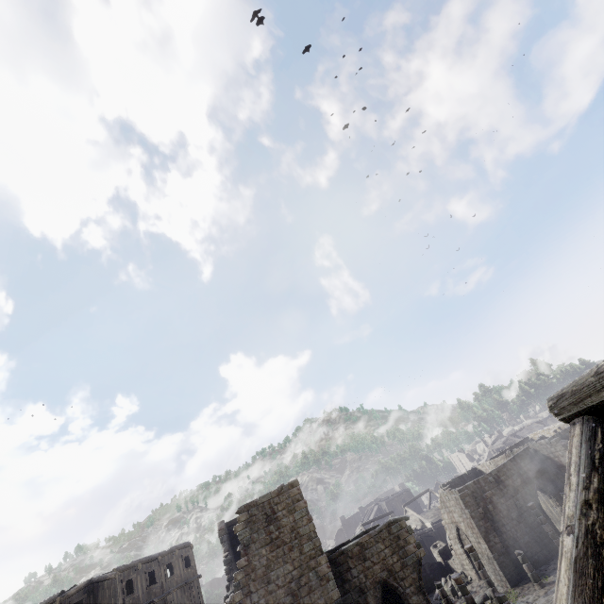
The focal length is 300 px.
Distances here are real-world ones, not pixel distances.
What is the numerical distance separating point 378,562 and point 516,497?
17418mm

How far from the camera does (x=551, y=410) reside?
4.38 meters

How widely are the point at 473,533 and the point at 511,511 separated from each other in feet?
13.7

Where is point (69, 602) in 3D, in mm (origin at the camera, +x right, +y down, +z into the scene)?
(-16514, 21337, 21438)

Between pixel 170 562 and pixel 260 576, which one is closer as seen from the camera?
pixel 260 576

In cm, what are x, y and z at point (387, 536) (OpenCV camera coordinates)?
(551, 1513, 1948)

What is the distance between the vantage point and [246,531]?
59.9 ft

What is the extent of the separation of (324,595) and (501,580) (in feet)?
57.2

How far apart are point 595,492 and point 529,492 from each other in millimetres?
34261

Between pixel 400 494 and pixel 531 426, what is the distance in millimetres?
36923

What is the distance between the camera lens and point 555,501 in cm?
2778

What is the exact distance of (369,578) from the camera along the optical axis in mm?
18203

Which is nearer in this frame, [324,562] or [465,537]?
[324,562]

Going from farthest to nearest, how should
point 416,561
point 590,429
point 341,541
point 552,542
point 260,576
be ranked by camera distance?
point 341,541 → point 552,542 → point 416,561 → point 260,576 → point 590,429

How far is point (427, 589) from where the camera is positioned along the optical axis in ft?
99.3

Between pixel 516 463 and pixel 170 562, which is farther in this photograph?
pixel 516 463

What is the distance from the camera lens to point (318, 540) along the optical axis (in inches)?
717

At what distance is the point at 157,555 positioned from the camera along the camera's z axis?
26.7 metres

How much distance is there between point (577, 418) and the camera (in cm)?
400

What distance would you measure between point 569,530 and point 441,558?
39.3 meters

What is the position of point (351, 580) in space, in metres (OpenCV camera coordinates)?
(2.97, 16.69, 18.08)

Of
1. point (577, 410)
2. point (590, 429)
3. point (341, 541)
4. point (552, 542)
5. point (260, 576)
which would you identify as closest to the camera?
point (590, 429)

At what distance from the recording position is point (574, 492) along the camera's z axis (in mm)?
3422
